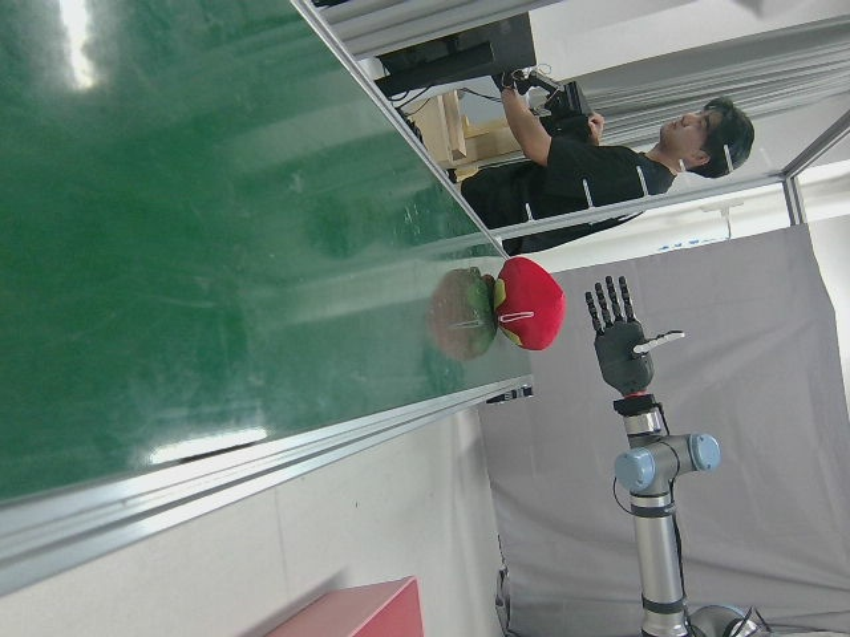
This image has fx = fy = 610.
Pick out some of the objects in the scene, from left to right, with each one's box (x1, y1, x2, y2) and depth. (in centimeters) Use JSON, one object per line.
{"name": "black monitor", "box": [376, 13, 537, 97], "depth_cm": 129.4}
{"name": "gray curtain", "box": [482, 226, 850, 637], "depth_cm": 159.1}

